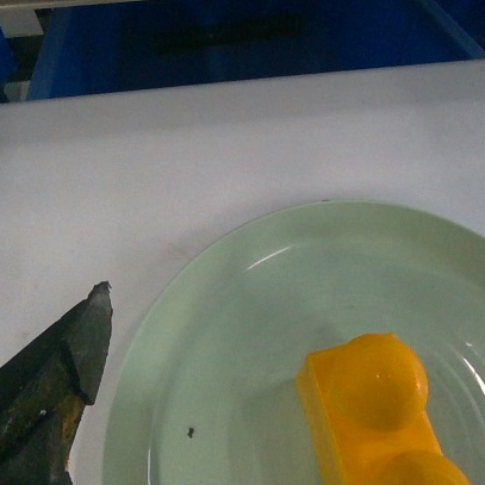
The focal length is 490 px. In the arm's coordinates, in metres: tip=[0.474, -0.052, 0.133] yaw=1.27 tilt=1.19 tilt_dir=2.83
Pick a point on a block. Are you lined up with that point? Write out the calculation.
Block: pixel (378, 406)
Where the gripper would land if lowered straight down: (286, 427)
Offset right in the picture ≈ 0.022 m
Offset up in the picture ≈ -0.008 m (as if seen from straight overhead; perspective puts the point's pixel above the landing spot)
Picture right, in the arm's axes = (cos(yaw), sin(yaw)) = (cos(1.27), sin(1.27)) = (0.296, 0.955)
Picture up, in the arm's axes = (-sin(yaw), cos(yaw)) = (-0.955, 0.296)
Move = offset right * picture right + offset up * picture up = 0.022 * (0.296, 0.955) + (-0.008) * (-0.955, 0.296) = (0.014, 0.019) m
Target = tip + move = (0.474, -0.052) + (0.014, 0.019) = (0.488, -0.033) m
Distance to move = sqrt(0.014^2 + 0.019^2) = 0.024 m
Lined up (within 0.02 m)? 0.024 >= 0.02, so no
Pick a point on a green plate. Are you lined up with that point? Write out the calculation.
Green plate: pixel (227, 366)
Where the gripper would land if lowered straight down: (286, 427)
Offset right in the picture ≈ -0.021 m
Offset up in the picture ≈ 0.022 m
Picture right, in the arm's axes = (cos(yaw), sin(yaw)) = (cos(1.27), sin(1.27)) = (0.296, 0.955)
Picture up, in the arm's axes = (-sin(yaw), cos(yaw)) = (-0.955, 0.296)
Move = offset right * picture right + offset up * picture up = -0.021 * (0.296, 0.955) + 0.022 * (-0.955, 0.296) = (-0.027, -0.014) m
Target = tip + move = (0.474, -0.052) + (-0.027, -0.014) = (0.447, -0.066) m
Distance to move = sqrt((-0.027)^2 + (-0.014)^2) = 0.030 m
Lined up (within 0.02 m)? 0.030 >= 0.02, so no
